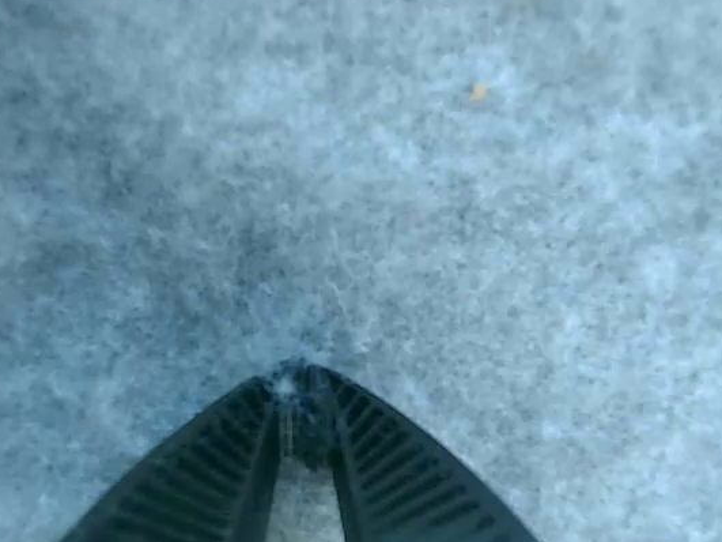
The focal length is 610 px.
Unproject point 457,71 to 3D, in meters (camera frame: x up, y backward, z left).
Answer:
(0.036, -0.112, -0.018)

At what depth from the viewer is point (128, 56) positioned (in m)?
0.112

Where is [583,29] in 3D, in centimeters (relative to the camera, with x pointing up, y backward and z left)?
(4.4, -11.2, -4.1)

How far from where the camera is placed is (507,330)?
0.117 m

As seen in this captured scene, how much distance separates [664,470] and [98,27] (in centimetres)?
13.5

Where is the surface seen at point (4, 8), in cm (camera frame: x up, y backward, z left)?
(4.7, -10.9, 6.4)

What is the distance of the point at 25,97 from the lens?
0.113 metres

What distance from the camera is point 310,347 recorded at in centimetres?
11.8

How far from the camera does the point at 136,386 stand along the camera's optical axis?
0.120 m

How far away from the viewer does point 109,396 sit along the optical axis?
0.394 ft

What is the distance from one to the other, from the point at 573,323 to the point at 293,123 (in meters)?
0.065

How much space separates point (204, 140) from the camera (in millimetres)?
113

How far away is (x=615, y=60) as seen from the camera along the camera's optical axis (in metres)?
0.113

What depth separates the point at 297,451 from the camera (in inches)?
4.52

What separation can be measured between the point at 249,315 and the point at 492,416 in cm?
5.1

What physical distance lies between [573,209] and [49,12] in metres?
0.102

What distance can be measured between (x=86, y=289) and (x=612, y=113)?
104 millimetres

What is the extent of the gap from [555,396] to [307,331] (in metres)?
0.049
